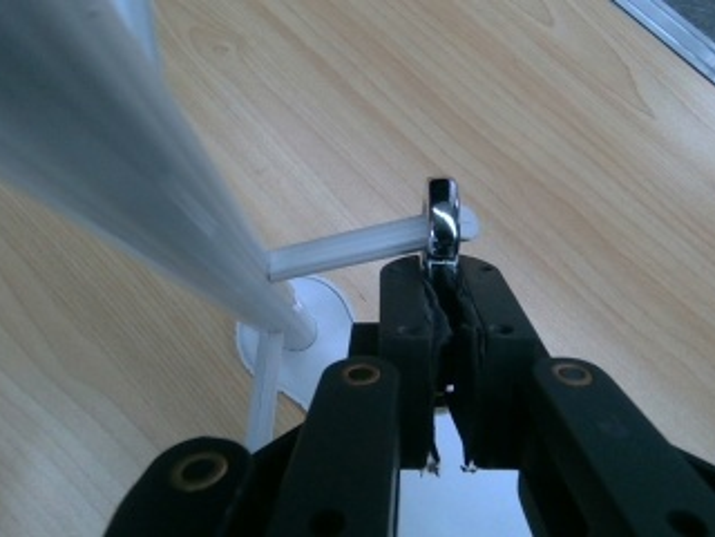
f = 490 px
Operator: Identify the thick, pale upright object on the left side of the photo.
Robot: It is a white post with thin pegs sticking out from it.
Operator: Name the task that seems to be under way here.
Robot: Hanging a ring on a peg
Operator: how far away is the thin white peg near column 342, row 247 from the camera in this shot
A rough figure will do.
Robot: 10 cm
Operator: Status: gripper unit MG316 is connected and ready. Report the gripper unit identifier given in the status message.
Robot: The gripper unit identifier is MG316.
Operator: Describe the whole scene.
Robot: A black two-fingered gripper holds a shiny metal ring around a thin white peg. The peg sticks out from a white post with a round base, which stands on a light wood-grain surface. Another peg juts out from the post, and a metallic strip edges the top right corner.
